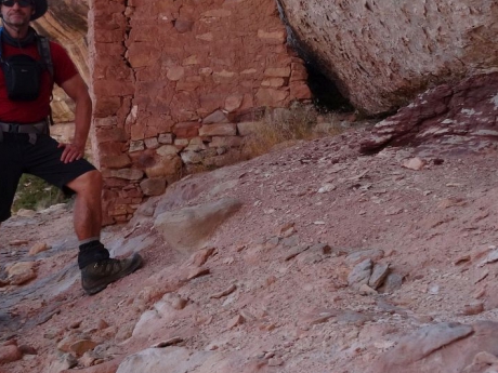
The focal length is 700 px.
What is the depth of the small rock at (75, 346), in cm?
236.7
